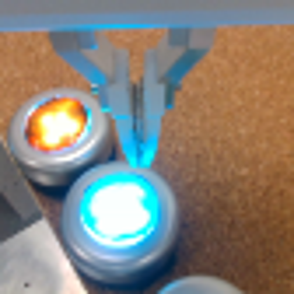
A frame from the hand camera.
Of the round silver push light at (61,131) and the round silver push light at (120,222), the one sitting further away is the round silver push light at (61,131).
